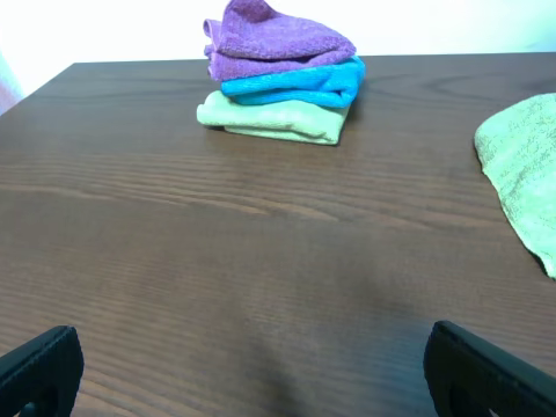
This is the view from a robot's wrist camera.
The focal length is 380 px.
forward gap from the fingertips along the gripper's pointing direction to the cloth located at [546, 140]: 22cm
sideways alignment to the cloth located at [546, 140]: right by 24cm
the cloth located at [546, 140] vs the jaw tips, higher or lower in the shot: higher
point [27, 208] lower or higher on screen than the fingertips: higher
